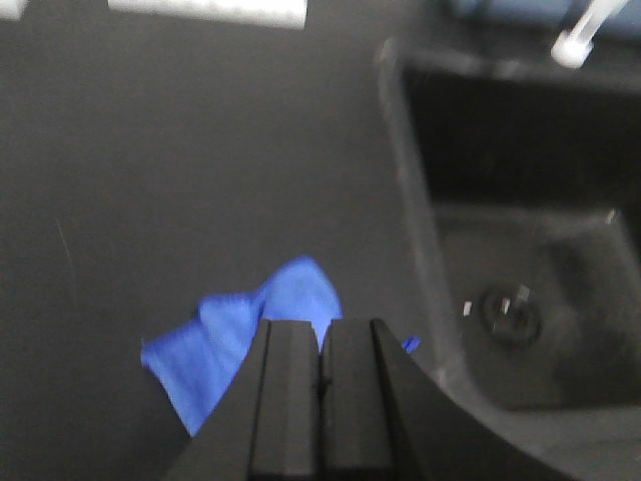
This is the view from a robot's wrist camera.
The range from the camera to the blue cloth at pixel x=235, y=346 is 33.6 centimeters.
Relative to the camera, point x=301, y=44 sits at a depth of 57.5 centimeters.
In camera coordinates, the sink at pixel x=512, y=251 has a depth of 82.1 centimeters.
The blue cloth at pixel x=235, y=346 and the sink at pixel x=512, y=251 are 61.3 centimeters apart.
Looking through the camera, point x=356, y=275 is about 41.1 centimeters away.
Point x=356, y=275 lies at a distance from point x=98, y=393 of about 20.5 centimeters.
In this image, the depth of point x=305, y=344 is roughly 10.4 centimeters.
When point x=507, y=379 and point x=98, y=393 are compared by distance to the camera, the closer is point x=98, y=393.
